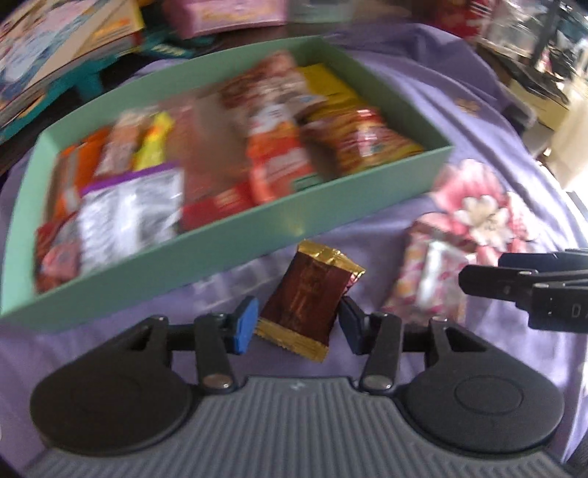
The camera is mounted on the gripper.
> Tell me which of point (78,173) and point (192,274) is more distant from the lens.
point (78,173)
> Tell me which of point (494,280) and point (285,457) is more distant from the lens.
point (494,280)
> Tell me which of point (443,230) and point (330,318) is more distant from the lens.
point (443,230)
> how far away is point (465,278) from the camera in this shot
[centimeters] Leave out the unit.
14.8
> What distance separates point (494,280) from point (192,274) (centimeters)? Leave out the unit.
19.1
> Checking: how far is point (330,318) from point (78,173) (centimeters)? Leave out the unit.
27.2
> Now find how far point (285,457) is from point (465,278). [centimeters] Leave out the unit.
15.6
